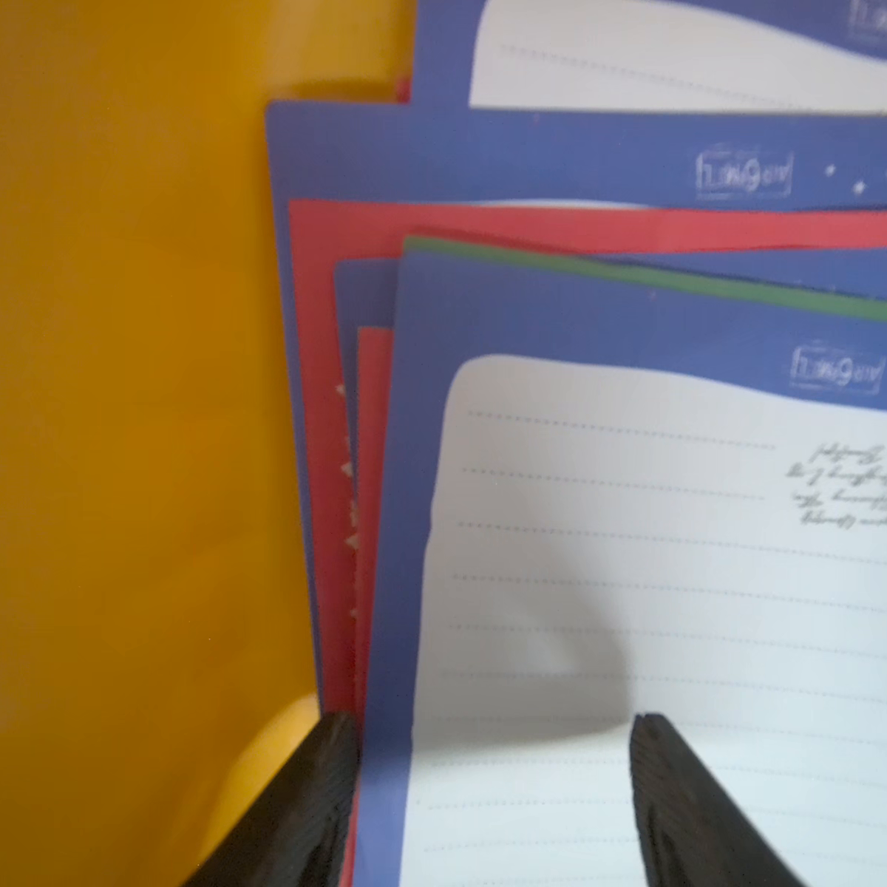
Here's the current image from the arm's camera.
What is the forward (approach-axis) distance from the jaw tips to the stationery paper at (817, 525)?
Approximately 1.6cm.

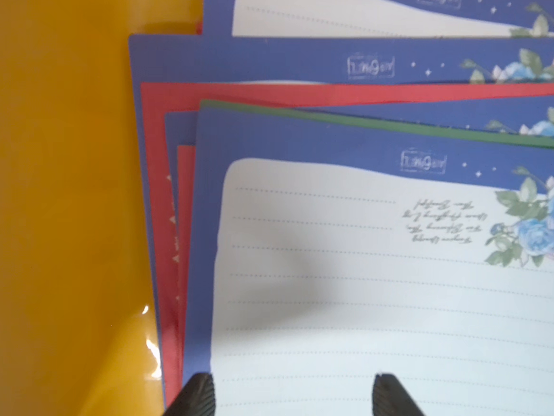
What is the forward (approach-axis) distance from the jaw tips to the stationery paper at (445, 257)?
Approximately 3.8cm.

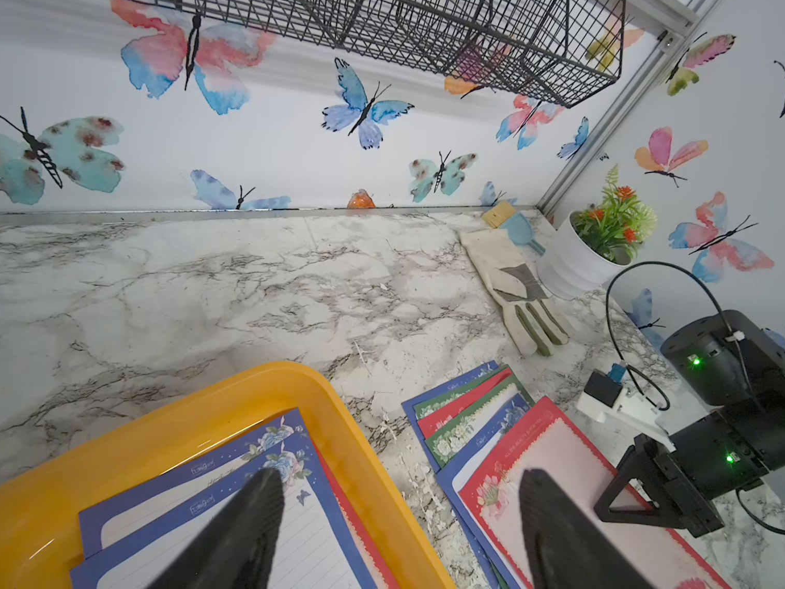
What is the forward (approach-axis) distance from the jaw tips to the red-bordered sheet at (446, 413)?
Approximately 25.0cm.

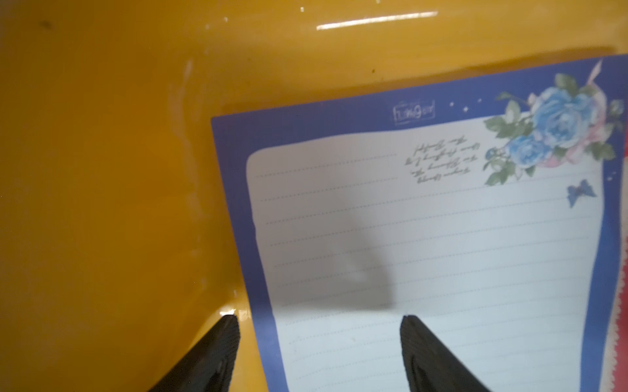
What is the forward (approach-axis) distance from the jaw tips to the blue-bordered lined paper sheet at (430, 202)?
Approximately 2.2cm.

